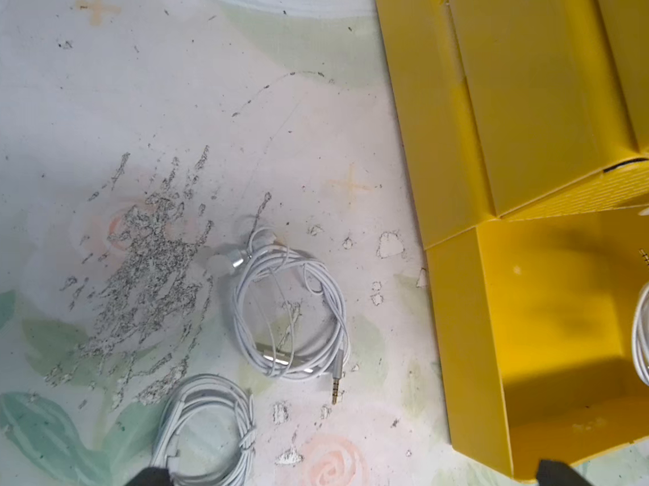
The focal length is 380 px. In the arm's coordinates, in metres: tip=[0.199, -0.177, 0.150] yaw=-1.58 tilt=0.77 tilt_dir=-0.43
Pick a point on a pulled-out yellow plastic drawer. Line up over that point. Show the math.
Pulled-out yellow plastic drawer: pixel (537, 284)
Going straight down, the gripper lands at: (263, 397)
Offset right in the picture ≈ 0.208 m
Offset up in the picture ≈ 0.071 m
Picture right, in the arm's axes = (cos(yaw), sin(yaw)) = (cos(-1.58), sin(-1.58)) = (-0.009, -1.000)
Picture up, in the arm's axes = (-sin(yaw), cos(yaw)) = (1.000, -0.009)
Move = offset right × picture right + offset up × picture up = 0.208 × (-0.009, -1.000) + 0.071 × (1.000, -0.009) = (0.069, -0.209) m
Goal = tip + move = (0.199, -0.177) + (0.069, -0.209) = (0.268, -0.386) m
Distance to move = √(0.069² + (-0.209)²) = 0.220 m
Already lined up (within 0.02 m)? 0.220 ≥ 0.02, so no
